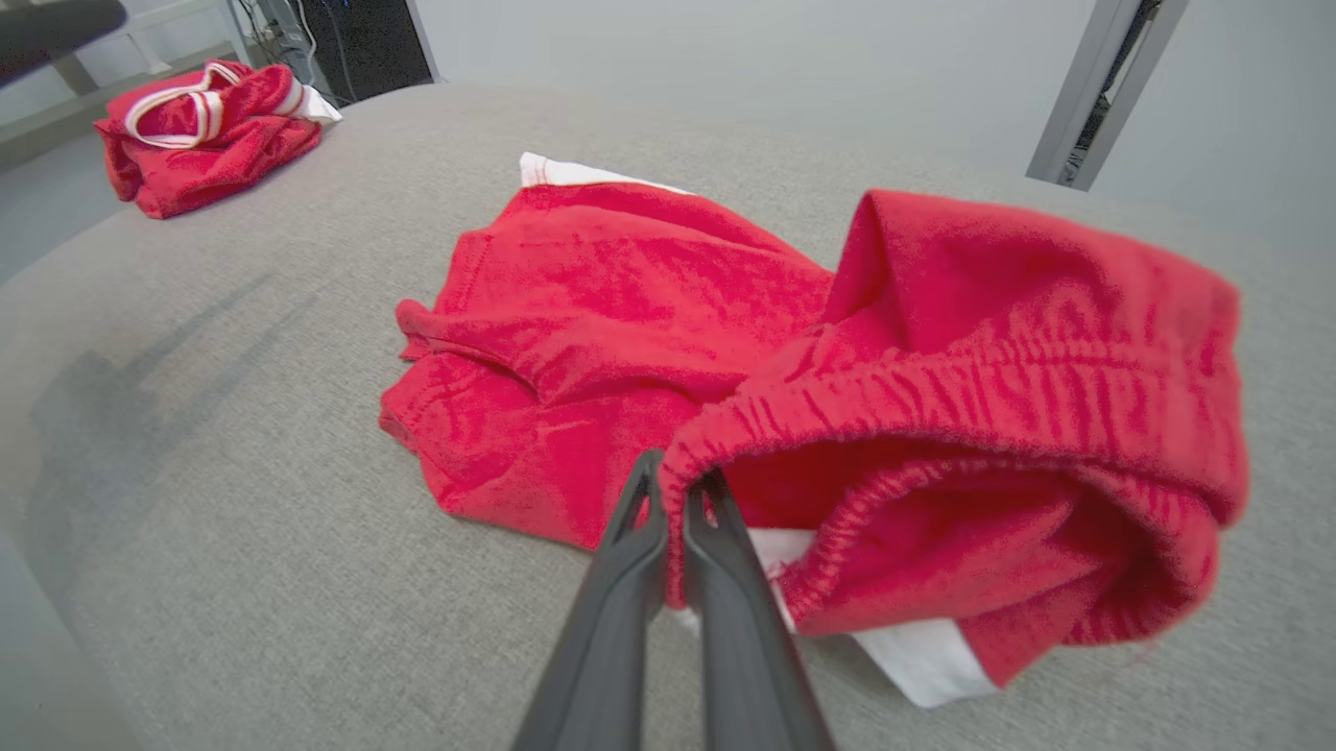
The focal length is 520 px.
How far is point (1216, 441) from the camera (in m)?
0.071
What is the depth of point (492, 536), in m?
0.173
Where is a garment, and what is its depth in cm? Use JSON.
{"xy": [215, 123], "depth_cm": 35.6}
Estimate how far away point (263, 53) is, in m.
1.455
